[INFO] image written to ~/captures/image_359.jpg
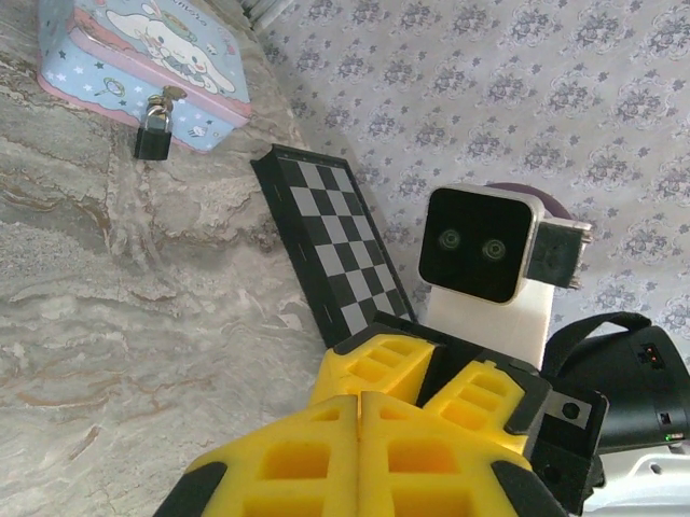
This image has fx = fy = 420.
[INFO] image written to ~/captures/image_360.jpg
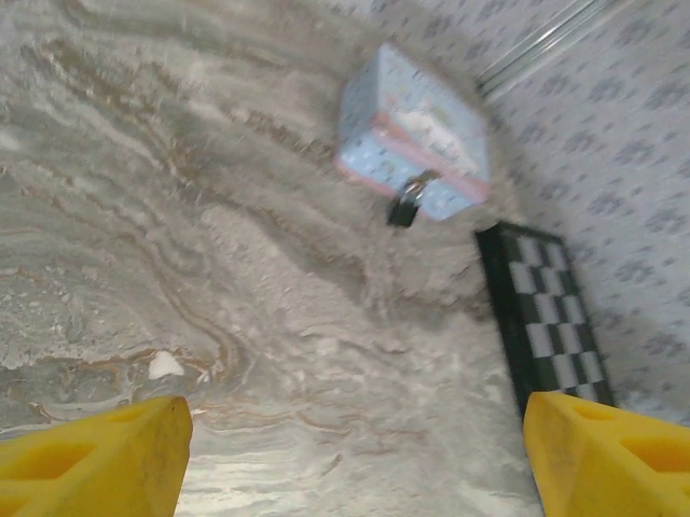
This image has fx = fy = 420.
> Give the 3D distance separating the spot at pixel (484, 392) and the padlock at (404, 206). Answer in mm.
231
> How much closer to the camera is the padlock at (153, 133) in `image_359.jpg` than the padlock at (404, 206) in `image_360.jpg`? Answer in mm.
65
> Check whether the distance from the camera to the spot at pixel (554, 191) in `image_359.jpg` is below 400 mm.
No.
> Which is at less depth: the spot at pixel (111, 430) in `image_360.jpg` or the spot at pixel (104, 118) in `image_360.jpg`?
spot at pixel (111, 430) in `image_360.jpg`
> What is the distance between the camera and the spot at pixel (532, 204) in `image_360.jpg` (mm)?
717
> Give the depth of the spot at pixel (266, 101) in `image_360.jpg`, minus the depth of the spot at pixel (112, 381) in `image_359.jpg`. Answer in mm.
117
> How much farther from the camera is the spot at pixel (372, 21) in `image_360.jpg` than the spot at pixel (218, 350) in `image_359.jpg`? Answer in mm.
211
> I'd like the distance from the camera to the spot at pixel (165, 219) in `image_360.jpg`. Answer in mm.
311
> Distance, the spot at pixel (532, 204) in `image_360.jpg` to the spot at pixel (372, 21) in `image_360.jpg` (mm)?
391
